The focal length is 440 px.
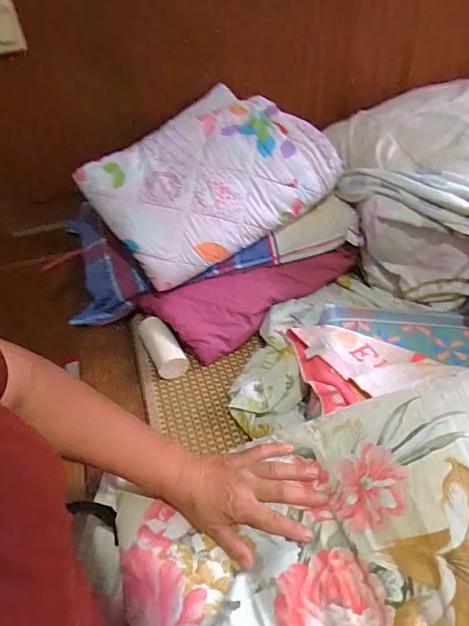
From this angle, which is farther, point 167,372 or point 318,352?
point 167,372

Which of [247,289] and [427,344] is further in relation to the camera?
[247,289]

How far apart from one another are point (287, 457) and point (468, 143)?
2.143ft

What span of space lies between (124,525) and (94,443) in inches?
4.51

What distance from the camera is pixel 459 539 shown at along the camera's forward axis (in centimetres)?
37.6

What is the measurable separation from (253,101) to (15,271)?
2.349ft

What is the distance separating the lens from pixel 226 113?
88.3cm

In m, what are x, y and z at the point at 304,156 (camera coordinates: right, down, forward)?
(0.137, -0.305, 0.852)

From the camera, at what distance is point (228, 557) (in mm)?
451

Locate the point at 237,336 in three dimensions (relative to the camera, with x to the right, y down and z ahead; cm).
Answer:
(0.6, 4.5, 82.2)

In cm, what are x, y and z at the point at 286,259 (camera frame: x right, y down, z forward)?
(11.0, -11.3, 91.4)

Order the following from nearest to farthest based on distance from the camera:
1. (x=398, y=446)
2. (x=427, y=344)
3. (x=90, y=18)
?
(x=398, y=446) → (x=427, y=344) → (x=90, y=18)

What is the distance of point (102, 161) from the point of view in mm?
845

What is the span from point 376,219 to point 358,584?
0.650m

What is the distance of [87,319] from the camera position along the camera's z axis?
2.952 ft

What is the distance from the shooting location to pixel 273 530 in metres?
0.450

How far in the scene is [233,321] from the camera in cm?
82.4

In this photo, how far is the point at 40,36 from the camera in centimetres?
83.8

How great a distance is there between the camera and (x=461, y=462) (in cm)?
41.6

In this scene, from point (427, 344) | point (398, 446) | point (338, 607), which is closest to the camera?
point (338, 607)

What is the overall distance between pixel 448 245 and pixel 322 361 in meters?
0.318

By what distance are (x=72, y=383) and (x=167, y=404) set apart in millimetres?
367

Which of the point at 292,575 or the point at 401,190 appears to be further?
the point at 401,190
